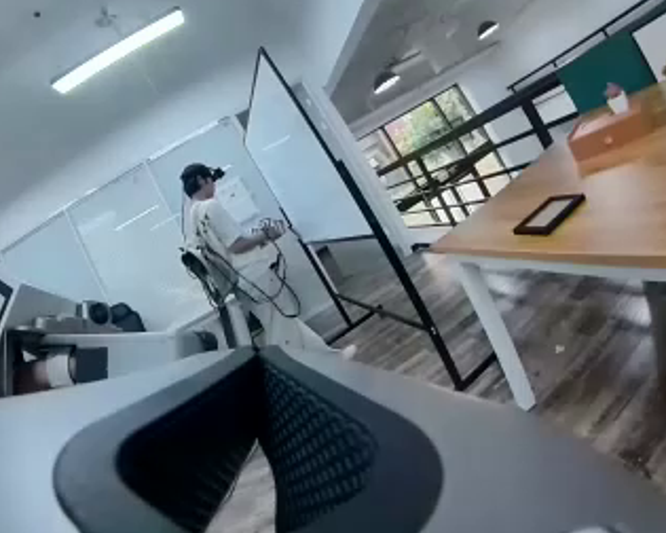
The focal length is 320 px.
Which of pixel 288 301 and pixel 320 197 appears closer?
pixel 320 197

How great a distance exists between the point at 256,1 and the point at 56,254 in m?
3.632

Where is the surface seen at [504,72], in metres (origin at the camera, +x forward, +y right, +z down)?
(5.424, 3.573, -3.597)

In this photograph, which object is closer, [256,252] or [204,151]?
[256,252]

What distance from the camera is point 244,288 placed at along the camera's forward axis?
1795 millimetres

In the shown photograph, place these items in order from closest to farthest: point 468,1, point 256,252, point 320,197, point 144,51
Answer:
point 320,197
point 256,252
point 144,51
point 468,1

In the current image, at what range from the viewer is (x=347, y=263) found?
4.342m

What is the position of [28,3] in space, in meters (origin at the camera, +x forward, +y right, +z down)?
(1.288, -2.442, -2.075)

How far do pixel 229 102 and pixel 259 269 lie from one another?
7.937 feet

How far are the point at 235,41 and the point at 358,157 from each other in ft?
6.481

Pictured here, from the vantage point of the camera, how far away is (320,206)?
1602mm

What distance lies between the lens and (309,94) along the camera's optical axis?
3.301m

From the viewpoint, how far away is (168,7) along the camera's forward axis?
213.2cm

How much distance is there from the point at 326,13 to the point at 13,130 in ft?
11.806

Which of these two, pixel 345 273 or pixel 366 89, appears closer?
pixel 345 273

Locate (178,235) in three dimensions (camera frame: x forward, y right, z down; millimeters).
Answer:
(3057, -1588, -279)

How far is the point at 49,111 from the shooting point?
228.9cm

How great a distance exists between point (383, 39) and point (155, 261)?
480.3 cm

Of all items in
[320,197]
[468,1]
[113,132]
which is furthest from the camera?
[468,1]

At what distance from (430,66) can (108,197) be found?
18.915 feet

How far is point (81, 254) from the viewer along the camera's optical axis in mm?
2831

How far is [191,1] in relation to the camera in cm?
219.9

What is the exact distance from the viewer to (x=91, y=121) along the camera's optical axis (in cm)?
273.5
